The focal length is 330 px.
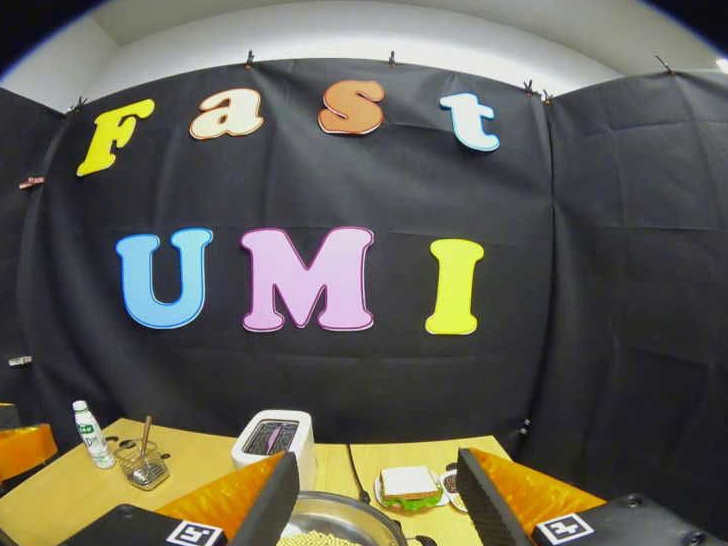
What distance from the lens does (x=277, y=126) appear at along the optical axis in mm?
935

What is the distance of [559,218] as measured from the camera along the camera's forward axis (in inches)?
39.36

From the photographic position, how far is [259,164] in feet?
3.028

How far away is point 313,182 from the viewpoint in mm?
933

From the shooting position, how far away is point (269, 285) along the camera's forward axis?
2.932 ft

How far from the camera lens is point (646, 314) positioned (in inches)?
25.78

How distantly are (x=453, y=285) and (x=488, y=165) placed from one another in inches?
19.59

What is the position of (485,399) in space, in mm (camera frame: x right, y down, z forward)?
(400, 459, 921)

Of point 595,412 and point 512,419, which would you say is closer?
point 595,412

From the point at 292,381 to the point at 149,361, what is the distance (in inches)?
18.64

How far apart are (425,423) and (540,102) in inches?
60.12

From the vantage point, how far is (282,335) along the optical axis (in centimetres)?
88.6

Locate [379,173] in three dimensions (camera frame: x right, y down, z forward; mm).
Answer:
(46, -352, 955)

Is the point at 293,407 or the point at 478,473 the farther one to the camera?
the point at 293,407

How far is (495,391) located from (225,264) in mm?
964

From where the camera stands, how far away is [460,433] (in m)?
0.902

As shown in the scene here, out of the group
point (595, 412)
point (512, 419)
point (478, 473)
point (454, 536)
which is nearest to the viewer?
point (478, 473)

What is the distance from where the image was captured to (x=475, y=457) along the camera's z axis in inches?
4.40

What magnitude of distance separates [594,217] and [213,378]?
1360 millimetres

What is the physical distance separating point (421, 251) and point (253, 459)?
29.66 inches

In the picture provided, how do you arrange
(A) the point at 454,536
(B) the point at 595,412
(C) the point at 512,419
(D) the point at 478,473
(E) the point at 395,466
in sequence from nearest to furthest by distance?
(D) the point at 478,473
(A) the point at 454,536
(E) the point at 395,466
(B) the point at 595,412
(C) the point at 512,419

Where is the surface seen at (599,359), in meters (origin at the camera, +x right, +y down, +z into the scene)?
(0.733, 0.276, 0.768)

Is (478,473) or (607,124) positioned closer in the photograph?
(478,473)
